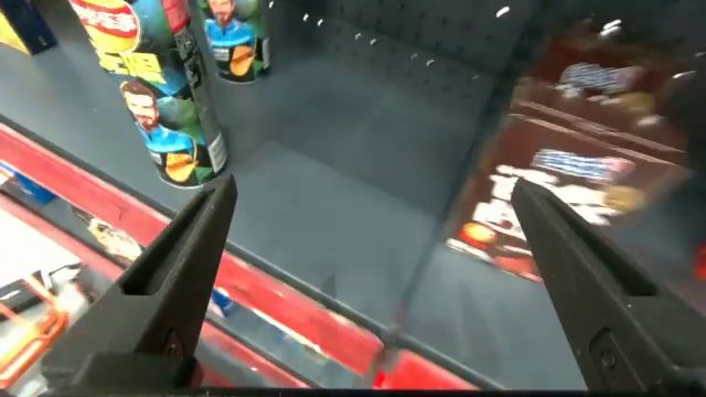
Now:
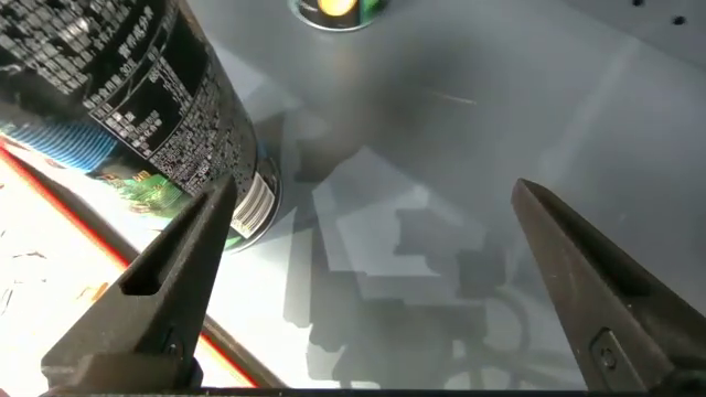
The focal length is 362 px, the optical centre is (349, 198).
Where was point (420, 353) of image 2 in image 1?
[269, 191]
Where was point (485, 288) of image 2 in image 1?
[304, 164]
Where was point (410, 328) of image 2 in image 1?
[264, 181]
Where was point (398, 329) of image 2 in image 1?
[258, 182]
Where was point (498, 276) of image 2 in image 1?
[311, 159]
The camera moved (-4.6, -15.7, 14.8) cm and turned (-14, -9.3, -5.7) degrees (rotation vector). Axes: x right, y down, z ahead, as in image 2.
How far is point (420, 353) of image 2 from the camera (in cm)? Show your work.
Same point in image 1: (269, 191)
Lens distortion: small
Without the rotation = (269, 191) rotated by (14, 9.3, 5.7) degrees = (333, 96)
Disparity in y = 96 − 353 = -257 px
Pixels from centre = 96 − 198 = -102 px
Depth = (focal length × move down − pixels from centre × move ahead) ÷ disparity = (362 × (-15.7) − (-102) × 14.8) ÷ (-257) = (-5683.4 − (-1509.6)) ÷ (-257) = -4173.8 ÷ (-257) = 16.2 cm
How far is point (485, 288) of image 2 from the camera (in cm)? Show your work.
Same point in image 1: (304, 164)
Lens distortion: small
Without the rotation = (304, 164) rotated by (14, 9.3, 5.7) degrees = (371, 70)
Disparity in y = 70 − 288 = -218 px
Pixels from centre = 70 − 198 = -128 px
Depth = (focal length × move down − pixels from centre × move ahead) ÷ disparity = (362 × (-15.7) − (-128) × 14.8) ÷ (-218) = (-5683.4 − (-1894.4)) ÷ (-218) = -3789 ÷ (-218) = 17.4 cm
